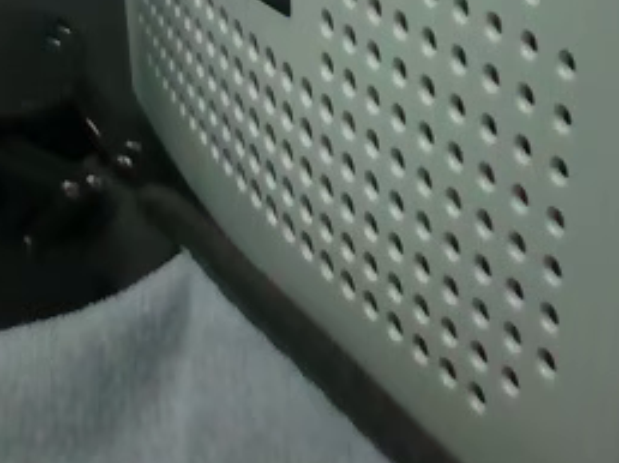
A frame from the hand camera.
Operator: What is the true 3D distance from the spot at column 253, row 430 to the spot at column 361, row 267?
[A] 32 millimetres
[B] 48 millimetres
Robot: B
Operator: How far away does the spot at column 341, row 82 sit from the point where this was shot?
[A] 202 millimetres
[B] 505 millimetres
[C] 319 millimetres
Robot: C
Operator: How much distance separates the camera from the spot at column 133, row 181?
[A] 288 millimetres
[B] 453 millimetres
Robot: B
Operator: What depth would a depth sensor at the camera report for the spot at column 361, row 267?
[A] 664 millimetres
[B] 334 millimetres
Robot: B
